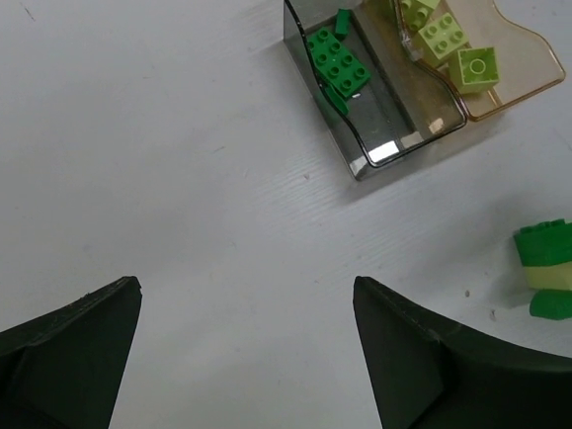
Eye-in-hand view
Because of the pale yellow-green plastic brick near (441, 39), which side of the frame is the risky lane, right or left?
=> Right
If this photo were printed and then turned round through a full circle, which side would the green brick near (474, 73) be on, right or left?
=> Right
